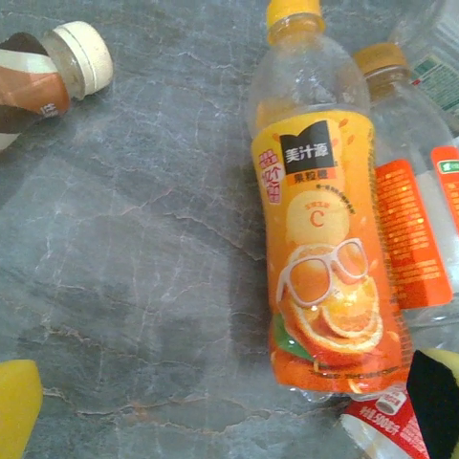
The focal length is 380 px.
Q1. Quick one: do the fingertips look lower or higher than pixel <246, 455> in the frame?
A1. higher

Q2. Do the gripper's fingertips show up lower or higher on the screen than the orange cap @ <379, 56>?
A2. lower

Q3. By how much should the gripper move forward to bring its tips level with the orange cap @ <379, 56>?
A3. 6.6in

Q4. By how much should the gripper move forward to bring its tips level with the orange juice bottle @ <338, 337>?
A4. 2.0in

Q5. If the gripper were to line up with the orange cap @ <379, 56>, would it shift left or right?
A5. right

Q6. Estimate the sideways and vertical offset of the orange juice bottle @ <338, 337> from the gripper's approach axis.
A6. 1.9in right and 1.4in down

